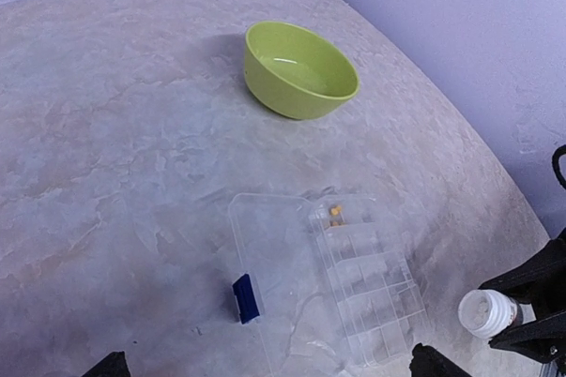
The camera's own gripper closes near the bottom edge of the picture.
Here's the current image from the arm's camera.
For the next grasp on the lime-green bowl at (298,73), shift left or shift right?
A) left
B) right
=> B)
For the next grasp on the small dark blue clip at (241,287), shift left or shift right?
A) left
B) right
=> A)
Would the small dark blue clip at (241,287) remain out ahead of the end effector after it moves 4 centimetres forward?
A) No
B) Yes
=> B)
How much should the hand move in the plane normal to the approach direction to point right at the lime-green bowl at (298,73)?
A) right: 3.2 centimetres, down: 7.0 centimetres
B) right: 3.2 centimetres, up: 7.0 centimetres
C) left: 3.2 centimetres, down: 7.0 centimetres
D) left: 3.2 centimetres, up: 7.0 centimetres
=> B)
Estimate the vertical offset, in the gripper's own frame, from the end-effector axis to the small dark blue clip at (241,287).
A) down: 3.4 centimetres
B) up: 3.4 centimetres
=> A)
